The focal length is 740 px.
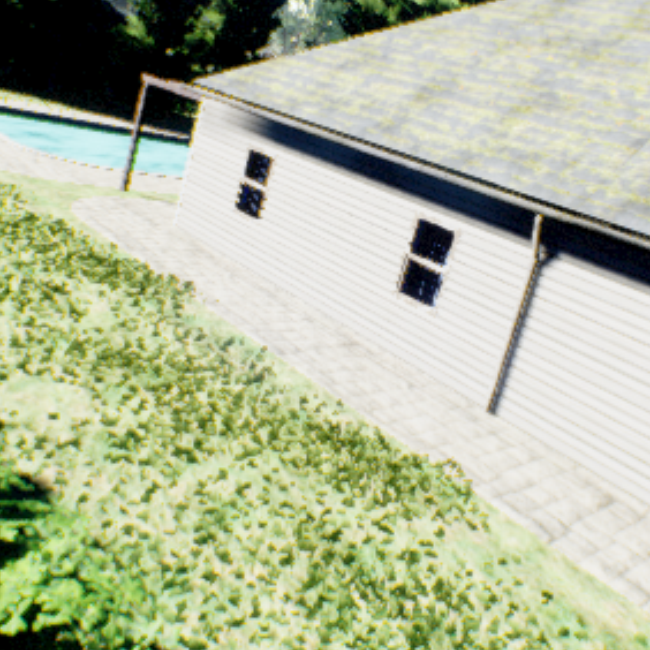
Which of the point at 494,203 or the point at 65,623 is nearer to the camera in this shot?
the point at 65,623

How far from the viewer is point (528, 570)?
7941 millimetres

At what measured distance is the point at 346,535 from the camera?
25.3ft

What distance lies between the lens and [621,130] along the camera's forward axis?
11.3 meters

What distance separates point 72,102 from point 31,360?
3150 centimetres

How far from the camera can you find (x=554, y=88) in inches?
501

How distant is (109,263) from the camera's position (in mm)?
13839

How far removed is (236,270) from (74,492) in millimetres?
8851

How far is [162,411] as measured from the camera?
907 cm

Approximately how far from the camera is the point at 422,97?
13670 millimetres

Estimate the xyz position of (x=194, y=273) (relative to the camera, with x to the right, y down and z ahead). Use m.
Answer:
(-2.54, -1.12, 14.76)

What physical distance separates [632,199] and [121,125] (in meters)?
27.7

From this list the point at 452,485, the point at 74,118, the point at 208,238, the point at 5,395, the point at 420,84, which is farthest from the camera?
the point at 74,118

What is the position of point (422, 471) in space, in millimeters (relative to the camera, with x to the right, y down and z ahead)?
(1238, 1737, 9381)

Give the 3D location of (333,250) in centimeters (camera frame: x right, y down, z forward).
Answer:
(18, -152, 1417)

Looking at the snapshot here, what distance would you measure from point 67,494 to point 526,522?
5.04 m

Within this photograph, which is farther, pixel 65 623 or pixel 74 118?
pixel 74 118

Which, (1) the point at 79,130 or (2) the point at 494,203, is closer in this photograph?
(2) the point at 494,203

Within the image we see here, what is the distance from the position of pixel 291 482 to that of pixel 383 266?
583 cm

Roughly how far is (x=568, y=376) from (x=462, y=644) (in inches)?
206

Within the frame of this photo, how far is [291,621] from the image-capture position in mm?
6403

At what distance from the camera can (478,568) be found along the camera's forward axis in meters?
7.75

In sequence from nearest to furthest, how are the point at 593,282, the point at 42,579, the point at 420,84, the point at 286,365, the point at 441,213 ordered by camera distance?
the point at 42,579 < the point at 593,282 < the point at 286,365 < the point at 441,213 < the point at 420,84
